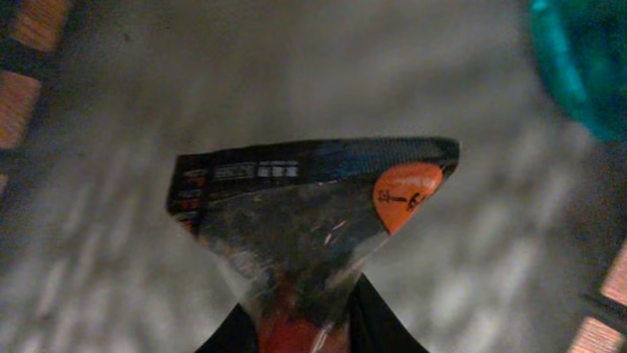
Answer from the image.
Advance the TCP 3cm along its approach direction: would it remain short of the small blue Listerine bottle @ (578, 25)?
yes
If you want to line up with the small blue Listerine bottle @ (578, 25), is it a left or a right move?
right
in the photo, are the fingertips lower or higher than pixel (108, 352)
higher
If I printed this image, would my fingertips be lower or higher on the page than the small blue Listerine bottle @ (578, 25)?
lower
